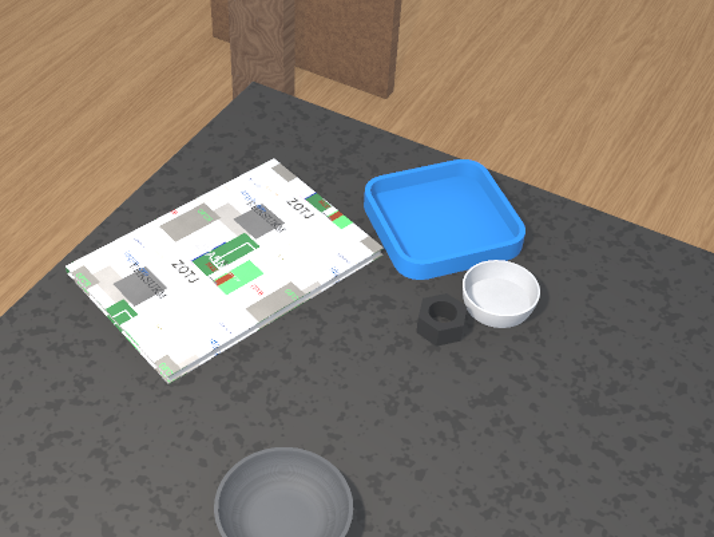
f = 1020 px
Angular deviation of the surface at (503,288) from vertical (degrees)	90 degrees
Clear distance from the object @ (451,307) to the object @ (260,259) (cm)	7.4 centimeters
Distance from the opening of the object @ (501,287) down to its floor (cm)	1.8 centimeters
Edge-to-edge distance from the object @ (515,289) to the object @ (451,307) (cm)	0.6 centimeters
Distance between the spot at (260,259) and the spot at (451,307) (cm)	17.8 centimeters
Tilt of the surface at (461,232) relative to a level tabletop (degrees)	0 degrees
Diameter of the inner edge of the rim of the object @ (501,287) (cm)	6.3 centimeters
